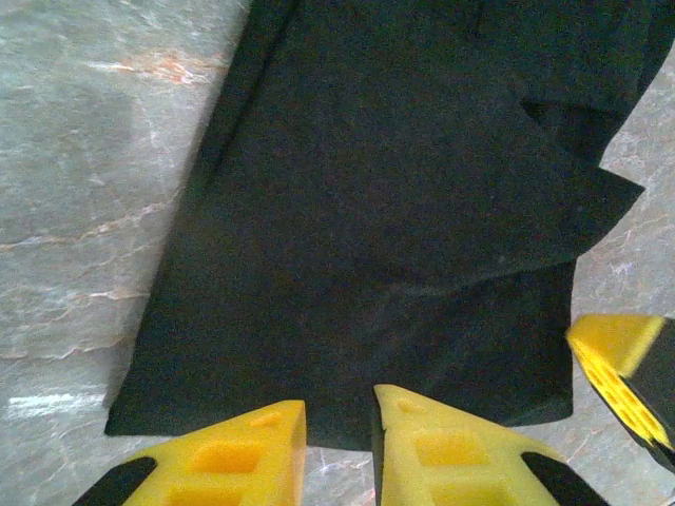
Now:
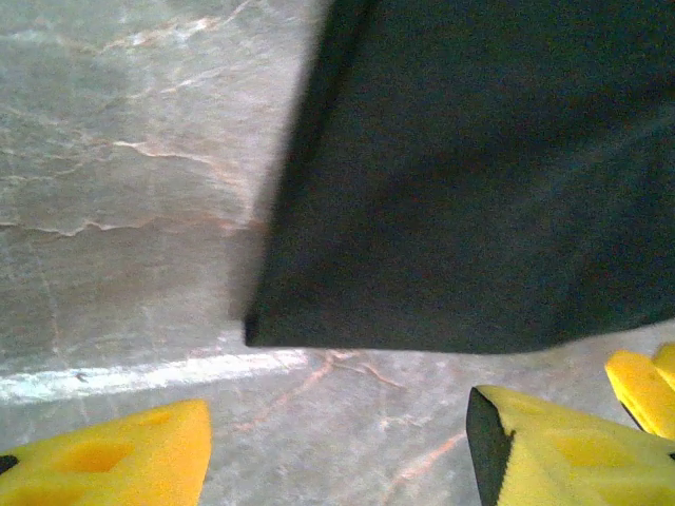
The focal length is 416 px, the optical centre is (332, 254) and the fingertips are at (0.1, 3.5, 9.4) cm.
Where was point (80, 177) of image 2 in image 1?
[67, 320]
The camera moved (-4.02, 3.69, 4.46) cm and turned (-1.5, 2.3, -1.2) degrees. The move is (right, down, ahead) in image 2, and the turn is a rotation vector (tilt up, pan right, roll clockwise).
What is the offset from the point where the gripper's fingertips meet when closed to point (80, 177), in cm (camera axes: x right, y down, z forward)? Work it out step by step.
Match in image 1: (67, 320)
Lens distortion: small
With the camera's turn undone = (67, 320) rotated by (1.5, -2.3, 1.2) degrees = (43, 305)
Disparity in y = 305 − 177 = 128 px
Pixels from centre = 305 − 254 = 51 px
Depth = (focal length × move down − pixels from centre × move ahead) ÷ disparity = (416 × 3.69 − 51 × 4.46) ÷ 128 = (1535.04 − 227.46) ÷ 128 = 1307.58 ÷ 128 = 10.2 cm
Right of the camera = (x − centre x) × depth ÷ focal length = (80 − 332) × 10.2 ÷ 416 = -6.2 cm
Down from the camera = (y − centre y) × depth ÷ focal length = (177 − 254) × 10.2 ÷ 416 = -1.9 cm
From the fingertips = (right, down, depth) − fingertips = (-6.2, -1.9, 10.2) − (0.1, 3.5, 9.4) = (-6.3, -5.4, 0.8) cm
Between the fingers? no
